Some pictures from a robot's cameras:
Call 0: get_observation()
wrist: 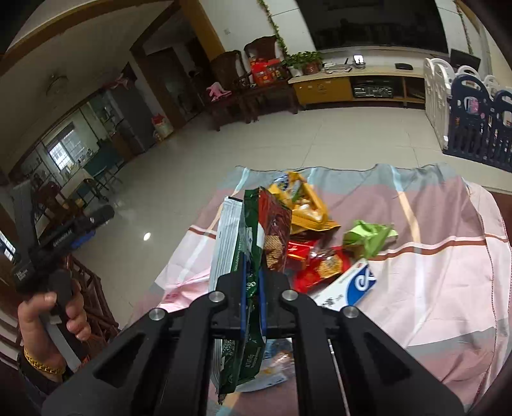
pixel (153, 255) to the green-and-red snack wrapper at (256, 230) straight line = 53.2 in.
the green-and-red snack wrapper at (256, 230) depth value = 4.4 in.
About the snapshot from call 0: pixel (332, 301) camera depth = 7.5 in.
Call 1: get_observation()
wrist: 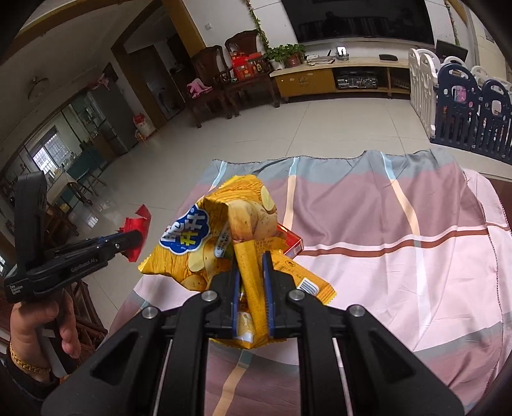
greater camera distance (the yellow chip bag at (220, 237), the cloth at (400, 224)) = The cloth.
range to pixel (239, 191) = 5.0 in.
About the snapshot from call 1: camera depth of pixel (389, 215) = 9.4 in.
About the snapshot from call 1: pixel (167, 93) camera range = 156.6 in.
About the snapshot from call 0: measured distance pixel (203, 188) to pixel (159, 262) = 27.7 in.
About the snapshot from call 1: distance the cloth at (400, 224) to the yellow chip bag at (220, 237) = 9.7 in.
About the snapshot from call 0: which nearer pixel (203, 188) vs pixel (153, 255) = Pixel (153, 255).
